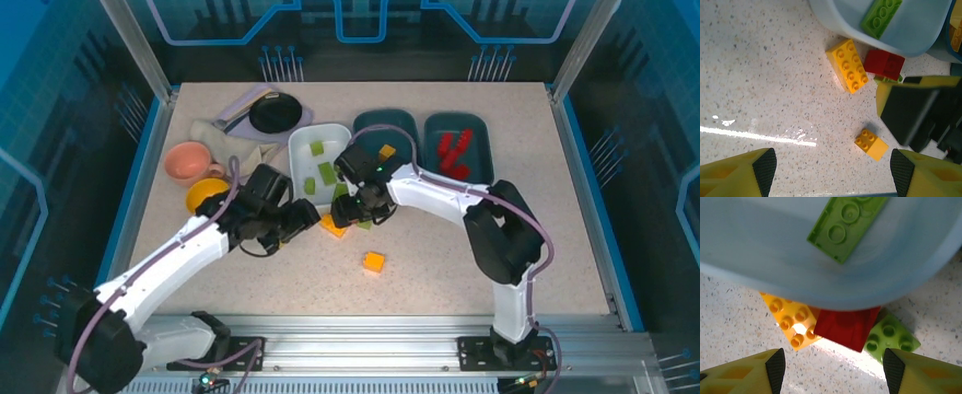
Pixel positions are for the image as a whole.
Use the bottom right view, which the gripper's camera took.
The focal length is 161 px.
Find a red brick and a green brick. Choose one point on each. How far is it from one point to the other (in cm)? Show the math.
Red brick: at (847, 326), depth ~ 9.6 cm
Green brick: at (890, 336), depth ~ 11.0 cm
Gap in the image plane ~ 3.3 cm
Depth gap = 11.0 - 9.6 = 1.4 cm
Distance = sqrt(gap in the image plane**2 + depth gap**2) = sqrt(3.3**2 + 1.4**2) = 3.6 cm
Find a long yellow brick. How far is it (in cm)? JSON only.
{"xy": [788, 316], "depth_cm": 12.7}
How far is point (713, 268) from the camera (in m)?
0.079
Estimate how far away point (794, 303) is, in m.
0.123
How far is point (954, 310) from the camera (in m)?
0.117
